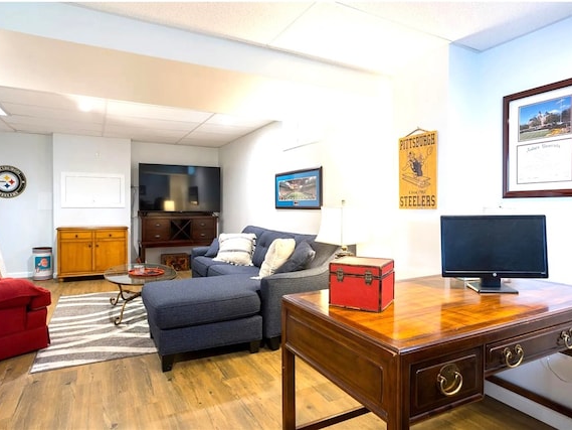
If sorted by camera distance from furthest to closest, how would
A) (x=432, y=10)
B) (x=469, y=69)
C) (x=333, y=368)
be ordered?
(x=469, y=69)
(x=432, y=10)
(x=333, y=368)

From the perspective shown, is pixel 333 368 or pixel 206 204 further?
pixel 206 204

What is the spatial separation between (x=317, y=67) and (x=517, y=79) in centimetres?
127

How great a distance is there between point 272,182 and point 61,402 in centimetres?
340

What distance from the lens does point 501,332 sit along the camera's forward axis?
1443mm

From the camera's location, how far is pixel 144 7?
2041 mm

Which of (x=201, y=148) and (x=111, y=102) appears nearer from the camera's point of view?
(x=111, y=102)

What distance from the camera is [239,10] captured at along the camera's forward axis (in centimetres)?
205

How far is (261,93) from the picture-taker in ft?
9.47

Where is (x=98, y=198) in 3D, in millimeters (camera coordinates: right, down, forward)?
(-2975, -255, 5953)

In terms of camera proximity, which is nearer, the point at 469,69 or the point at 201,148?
the point at 469,69

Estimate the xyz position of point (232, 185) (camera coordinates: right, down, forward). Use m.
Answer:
(-0.91, -0.50, 6.44)

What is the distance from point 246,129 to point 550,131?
3959 mm

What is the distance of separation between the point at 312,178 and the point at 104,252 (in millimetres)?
3529

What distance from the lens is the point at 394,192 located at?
2920mm

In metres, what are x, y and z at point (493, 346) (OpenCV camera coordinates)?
(0.77, 0.49, 1.43)

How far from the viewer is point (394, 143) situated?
291 cm

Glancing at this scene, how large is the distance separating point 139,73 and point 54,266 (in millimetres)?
4541

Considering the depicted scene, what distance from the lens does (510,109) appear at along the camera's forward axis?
2.39 m

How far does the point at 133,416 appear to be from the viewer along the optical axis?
2182mm

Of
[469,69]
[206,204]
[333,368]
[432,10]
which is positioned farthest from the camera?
[206,204]

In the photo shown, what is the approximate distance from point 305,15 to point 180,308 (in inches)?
81.4

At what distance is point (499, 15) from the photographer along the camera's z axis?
2114 millimetres
